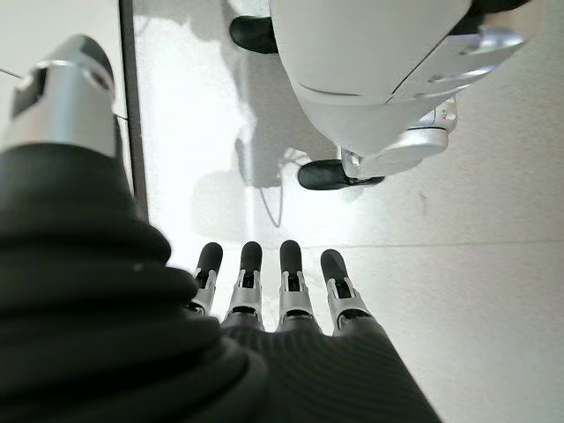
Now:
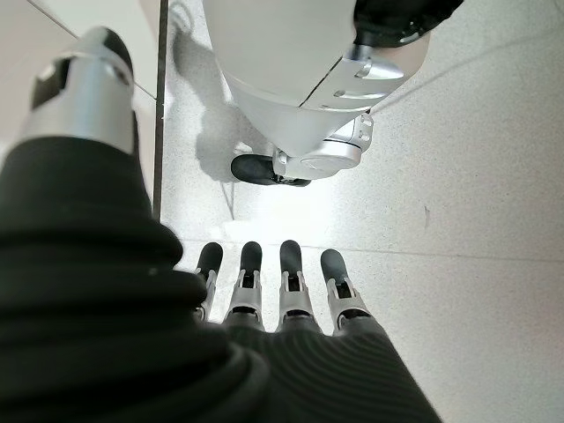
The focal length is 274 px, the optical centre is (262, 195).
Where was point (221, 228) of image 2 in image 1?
[207, 238]
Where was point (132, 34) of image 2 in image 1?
hidden
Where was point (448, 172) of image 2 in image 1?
[442, 153]
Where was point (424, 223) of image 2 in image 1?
[422, 212]
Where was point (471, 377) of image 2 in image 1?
[498, 378]
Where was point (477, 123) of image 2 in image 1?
[470, 96]
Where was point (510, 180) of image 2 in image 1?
[519, 153]
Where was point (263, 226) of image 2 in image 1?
[249, 232]
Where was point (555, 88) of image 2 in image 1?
[560, 44]
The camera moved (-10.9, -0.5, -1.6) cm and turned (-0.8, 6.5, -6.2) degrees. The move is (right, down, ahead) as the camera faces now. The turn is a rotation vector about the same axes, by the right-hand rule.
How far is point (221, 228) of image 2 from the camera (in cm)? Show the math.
Match in image 1: (207, 238)
Lens distortion: small
Corrected for the turn = (207, 238) rotated by (0.8, -6.5, 6.2) degrees = (170, 227)
Disparity in x = 170 − 221 = -51 px
Pixels from centre = 170 − 262 = -92 px
Depth = (focal length × move right − pixels from centre × move ahead) / disparity = (274 × (-10.9) − (-92) × (-1.6)) / (-51) = (-2986.6 − 147.2) / (-51) = -3133.8 / (-51) = 61.4 cm
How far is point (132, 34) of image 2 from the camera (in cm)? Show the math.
Match in image 1: hidden, so can't triangulate
Depth by eye ≈ 43.8 cm
